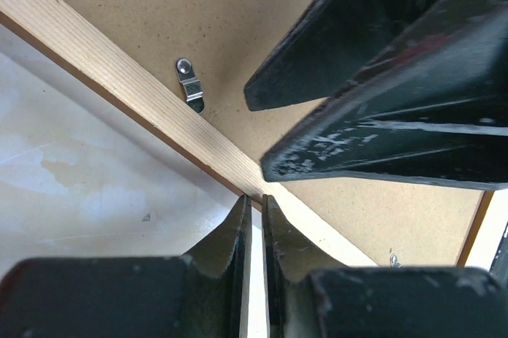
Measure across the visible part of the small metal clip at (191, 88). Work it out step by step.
Real size: about 2.3 cm
Edge pixels: (181, 58), (200, 112)
Size in pixels = sqrt((200 - 181)^2 + (112 - 58)^2) = 57 px
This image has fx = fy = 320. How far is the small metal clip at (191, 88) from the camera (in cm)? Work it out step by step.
Depth = focal length * real size / size in pixels = 320 * 2.3 / 57 = 12.9 cm
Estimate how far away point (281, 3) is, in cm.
15.6
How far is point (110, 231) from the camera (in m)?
0.134
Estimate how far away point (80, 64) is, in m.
0.103
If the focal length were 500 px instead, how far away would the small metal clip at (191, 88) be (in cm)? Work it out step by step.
Depth = focal length * real size / size in pixels = 500 * 2.3 / 57 = 20.2 cm
